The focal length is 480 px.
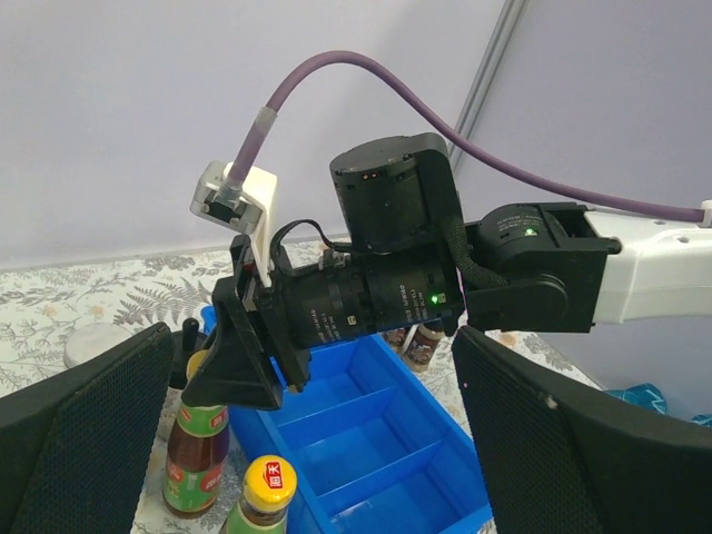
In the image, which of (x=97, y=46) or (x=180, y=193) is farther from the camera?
(x=180, y=193)

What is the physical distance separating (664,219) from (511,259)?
10.1 centimetres

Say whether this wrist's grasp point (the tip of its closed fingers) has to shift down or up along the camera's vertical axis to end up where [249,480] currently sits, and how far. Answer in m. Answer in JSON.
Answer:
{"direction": "down", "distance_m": 0.111}

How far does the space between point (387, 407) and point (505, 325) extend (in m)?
0.34

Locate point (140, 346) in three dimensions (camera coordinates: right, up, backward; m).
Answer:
(-0.055, -0.020, -0.117)

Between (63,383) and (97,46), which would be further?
(97,46)

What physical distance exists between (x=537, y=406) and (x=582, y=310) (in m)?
0.21

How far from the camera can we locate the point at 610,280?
0.28m

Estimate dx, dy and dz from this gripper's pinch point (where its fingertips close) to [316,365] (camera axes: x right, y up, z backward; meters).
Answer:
(-0.038, -0.105, -0.459)

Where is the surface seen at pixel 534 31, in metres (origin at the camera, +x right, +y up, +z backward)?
(0.322, 0.427, -0.892)

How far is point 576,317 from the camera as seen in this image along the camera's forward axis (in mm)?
289

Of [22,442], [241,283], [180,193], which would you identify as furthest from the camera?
[180,193]

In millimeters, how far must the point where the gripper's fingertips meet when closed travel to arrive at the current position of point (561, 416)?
80

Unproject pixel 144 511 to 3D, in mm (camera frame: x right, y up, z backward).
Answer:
(-199, -229, -430)

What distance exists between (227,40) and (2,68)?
27.5 cm

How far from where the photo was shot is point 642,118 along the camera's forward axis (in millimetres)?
776

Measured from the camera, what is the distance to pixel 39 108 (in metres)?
0.56

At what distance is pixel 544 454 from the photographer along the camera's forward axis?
0.09 metres

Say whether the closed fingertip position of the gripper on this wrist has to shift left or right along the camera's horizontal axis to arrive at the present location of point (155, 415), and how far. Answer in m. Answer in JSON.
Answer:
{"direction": "left", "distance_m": 0.042}

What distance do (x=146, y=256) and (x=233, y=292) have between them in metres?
0.54

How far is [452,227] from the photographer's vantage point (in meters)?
0.28

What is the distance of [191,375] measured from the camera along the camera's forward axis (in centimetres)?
36.3

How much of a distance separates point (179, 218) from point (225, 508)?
47.1cm

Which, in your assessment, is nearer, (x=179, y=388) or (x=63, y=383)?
(x=63, y=383)

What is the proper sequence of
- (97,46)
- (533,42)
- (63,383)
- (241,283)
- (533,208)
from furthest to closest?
(533,42) > (97,46) > (533,208) > (241,283) > (63,383)

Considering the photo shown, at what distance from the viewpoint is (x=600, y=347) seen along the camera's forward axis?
2.857ft

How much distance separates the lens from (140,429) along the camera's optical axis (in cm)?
11.6
